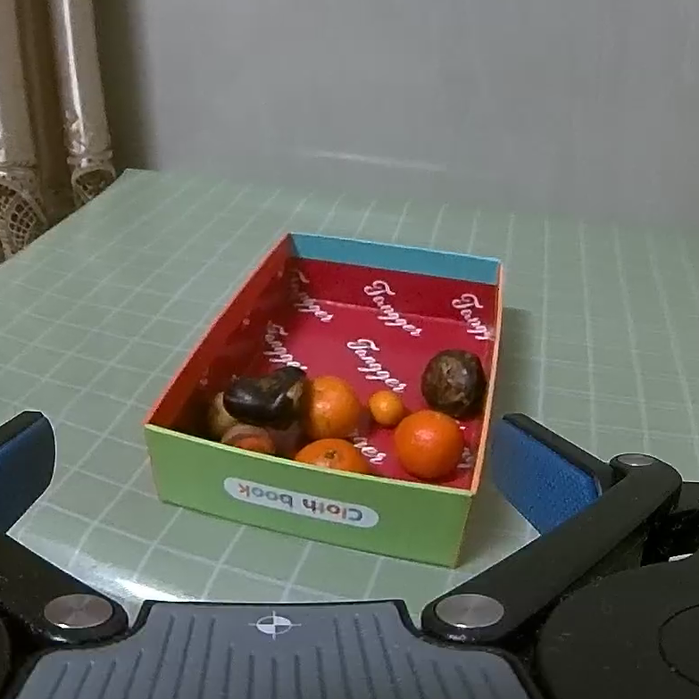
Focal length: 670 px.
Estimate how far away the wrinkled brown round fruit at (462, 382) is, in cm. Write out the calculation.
Physical size ≈ 4.0 cm
Edges: (420, 382), (486, 382)
Size in the image = 486 − 420 = 66 px
Depth = focal length × physical size / size in the image = 670 × 4.0 / 66 = 40.6 cm
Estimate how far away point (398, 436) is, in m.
0.355
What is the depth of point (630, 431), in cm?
37.4
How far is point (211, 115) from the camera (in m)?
0.823
